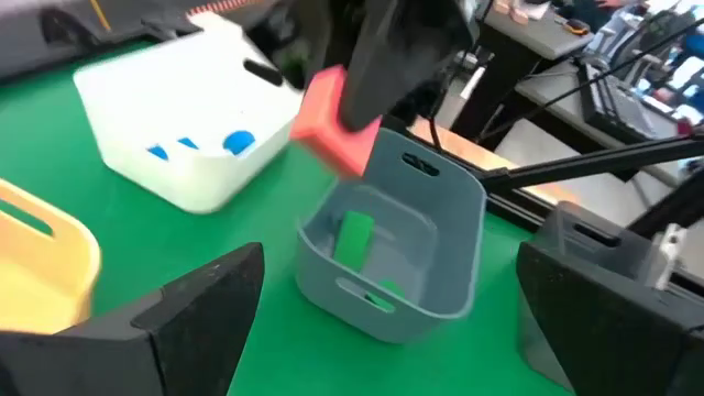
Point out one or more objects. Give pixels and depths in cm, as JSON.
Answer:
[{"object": "white bin", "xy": [188, 121], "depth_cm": 39.5}]

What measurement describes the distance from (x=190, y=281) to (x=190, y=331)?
0.01 metres

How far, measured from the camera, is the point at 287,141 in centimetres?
43.1

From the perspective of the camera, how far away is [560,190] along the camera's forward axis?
597 mm

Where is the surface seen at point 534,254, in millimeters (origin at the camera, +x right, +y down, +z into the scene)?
(49, 15, 98)

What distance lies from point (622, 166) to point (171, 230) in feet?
1.57

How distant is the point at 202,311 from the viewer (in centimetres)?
7.3

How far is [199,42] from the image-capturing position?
382 millimetres

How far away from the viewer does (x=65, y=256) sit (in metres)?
0.21

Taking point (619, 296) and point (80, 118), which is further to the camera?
point (80, 118)

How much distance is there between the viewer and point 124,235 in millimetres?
289

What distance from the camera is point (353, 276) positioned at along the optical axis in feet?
0.80

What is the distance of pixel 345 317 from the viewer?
28.9cm

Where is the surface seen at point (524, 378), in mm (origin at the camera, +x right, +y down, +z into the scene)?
(155, 162, 323)

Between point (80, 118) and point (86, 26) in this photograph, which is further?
point (86, 26)

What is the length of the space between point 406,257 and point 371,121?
25.4cm

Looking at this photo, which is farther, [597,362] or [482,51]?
[482,51]

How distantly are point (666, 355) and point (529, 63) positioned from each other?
80.4cm
